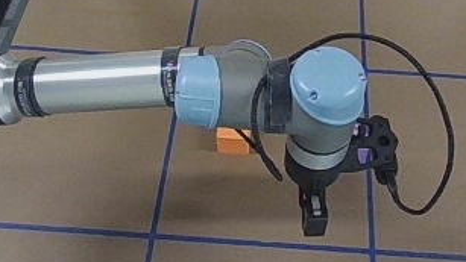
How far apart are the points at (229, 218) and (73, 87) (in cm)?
45.5
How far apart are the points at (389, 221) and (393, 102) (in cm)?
26.8
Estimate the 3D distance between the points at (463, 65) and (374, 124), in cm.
63.7
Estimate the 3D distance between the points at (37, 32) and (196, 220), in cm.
59.7
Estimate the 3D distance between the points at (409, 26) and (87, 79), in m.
0.84
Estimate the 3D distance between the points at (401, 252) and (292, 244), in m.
0.20
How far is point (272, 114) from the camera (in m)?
0.57
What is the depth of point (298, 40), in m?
1.29
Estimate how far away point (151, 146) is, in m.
1.13
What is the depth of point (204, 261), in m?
0.99
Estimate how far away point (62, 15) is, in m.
1.32
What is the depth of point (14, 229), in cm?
102.7
